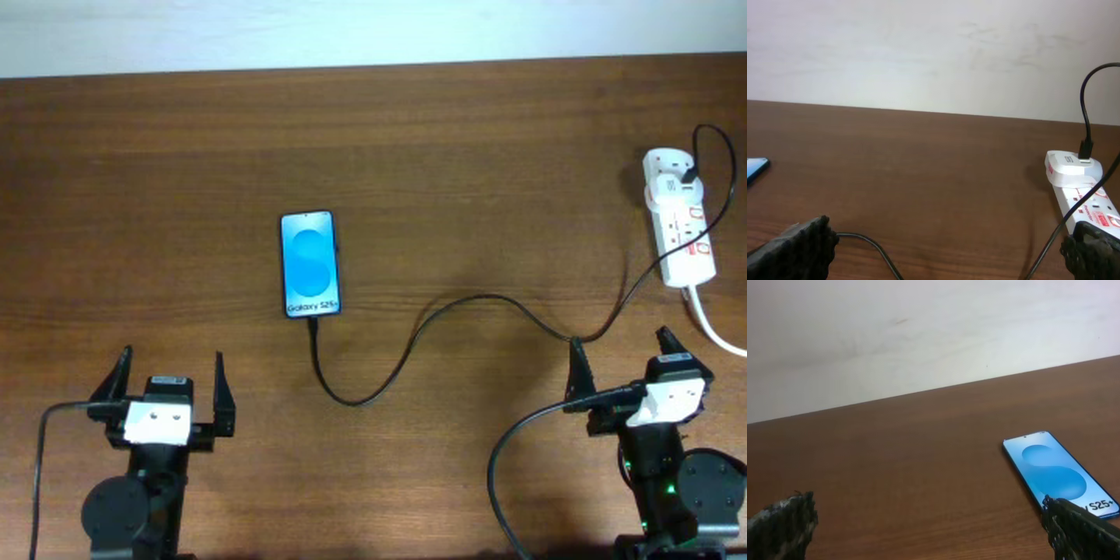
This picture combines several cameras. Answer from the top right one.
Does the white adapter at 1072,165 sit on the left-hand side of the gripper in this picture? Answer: No.
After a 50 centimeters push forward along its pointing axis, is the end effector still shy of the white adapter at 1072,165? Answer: No.
